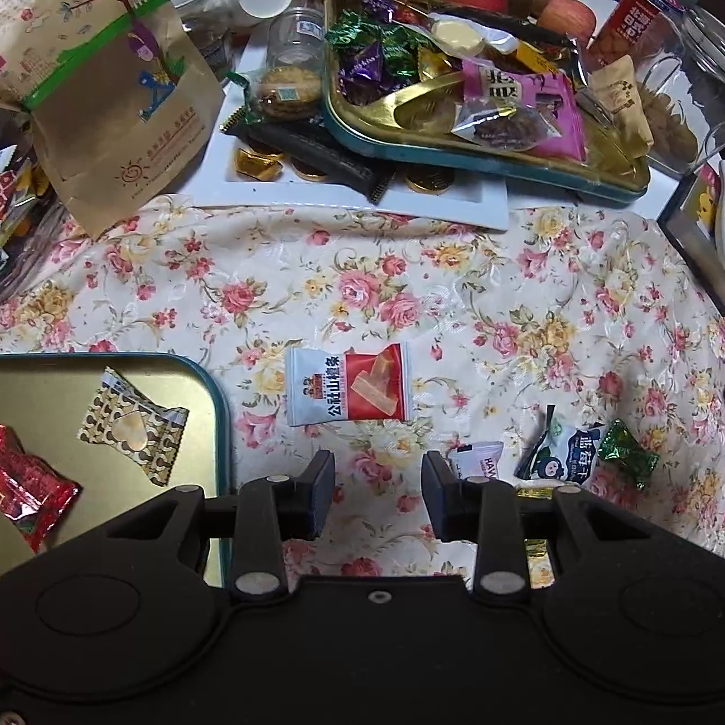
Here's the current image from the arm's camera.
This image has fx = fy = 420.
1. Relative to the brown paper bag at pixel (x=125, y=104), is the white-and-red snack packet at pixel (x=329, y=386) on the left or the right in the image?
Right.
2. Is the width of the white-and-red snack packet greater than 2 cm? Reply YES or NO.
YES.
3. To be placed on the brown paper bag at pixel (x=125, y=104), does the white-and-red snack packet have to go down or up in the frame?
Up.
